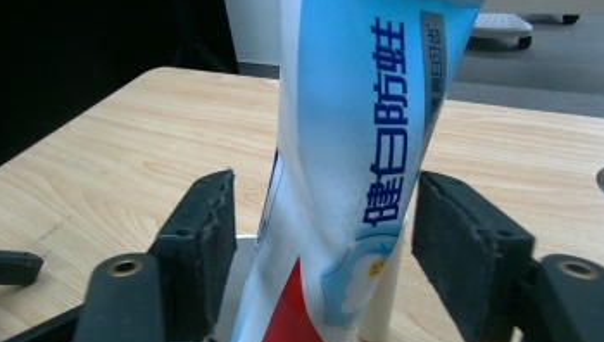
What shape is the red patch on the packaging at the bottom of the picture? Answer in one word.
Triangular
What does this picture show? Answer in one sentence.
A blue and white tube with Chinese writing and a red patch stands between two black gripper fingers in front of a light wooden table.
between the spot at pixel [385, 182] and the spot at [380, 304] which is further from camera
The spot at [380, 304].
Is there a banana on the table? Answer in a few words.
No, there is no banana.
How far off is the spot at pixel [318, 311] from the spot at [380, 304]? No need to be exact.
My estimate is 0.12 m.
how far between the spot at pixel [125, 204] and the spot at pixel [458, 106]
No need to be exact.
Around 0.32 m, point to point.
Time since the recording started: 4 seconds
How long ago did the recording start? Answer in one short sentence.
The recording started 4 seconds ago.
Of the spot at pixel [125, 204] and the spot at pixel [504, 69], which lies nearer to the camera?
The closer one is the spot at pixel [125, 204].
